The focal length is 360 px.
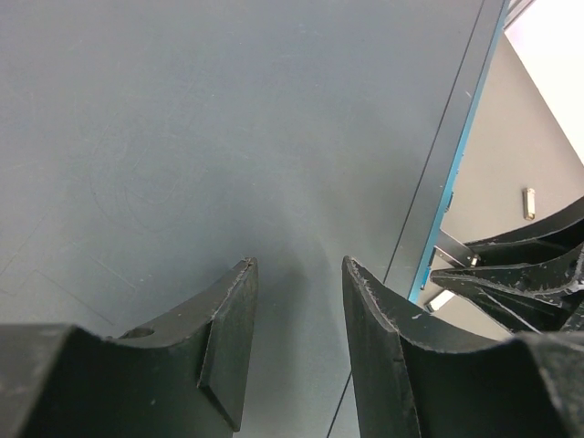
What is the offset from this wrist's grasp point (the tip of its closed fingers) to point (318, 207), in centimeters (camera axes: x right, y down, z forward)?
(1.0, -2.5, 3.3)

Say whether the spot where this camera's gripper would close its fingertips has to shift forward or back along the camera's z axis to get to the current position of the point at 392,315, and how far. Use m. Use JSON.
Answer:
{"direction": "back", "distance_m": 0.063}

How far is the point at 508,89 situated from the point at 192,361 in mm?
808

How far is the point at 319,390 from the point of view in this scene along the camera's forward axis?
0.159 meters

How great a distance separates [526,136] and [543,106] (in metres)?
0.099

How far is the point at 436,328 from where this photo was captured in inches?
2.99

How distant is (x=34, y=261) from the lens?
0.143 metres

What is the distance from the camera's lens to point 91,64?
168 millimetres

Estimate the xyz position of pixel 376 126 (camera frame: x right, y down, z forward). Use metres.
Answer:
(0.046, -0.054, 0.205)

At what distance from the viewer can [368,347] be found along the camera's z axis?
0.093 m

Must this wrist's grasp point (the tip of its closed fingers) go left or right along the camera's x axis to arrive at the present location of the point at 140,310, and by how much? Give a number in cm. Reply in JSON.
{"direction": "left", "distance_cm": 6.7}

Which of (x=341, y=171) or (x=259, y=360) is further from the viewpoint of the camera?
(x=341, y=171)

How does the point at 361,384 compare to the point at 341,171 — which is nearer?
the point at 361,384

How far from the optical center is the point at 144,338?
6.8cm

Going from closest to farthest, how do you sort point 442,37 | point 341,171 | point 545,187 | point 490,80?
point 341,171 < point 442,37 < point 545,187 < point 490,80

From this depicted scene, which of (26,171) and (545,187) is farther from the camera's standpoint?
(545,187)

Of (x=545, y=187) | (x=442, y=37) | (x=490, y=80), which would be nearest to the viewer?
(x=442, y=37)

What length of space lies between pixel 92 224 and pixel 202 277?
52 mm

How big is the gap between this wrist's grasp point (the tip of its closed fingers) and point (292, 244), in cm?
2.7

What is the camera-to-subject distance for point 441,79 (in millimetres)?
227

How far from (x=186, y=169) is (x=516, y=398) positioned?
15.9cm

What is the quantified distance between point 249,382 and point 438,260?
161 millimetres

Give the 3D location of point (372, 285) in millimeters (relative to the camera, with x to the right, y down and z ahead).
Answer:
(23, 20, 110)

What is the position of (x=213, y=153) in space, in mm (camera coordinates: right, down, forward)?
(-41, -32, 174)

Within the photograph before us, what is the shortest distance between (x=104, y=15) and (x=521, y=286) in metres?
0.252

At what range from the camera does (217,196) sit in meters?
0.170

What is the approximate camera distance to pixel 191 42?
7.31 inches
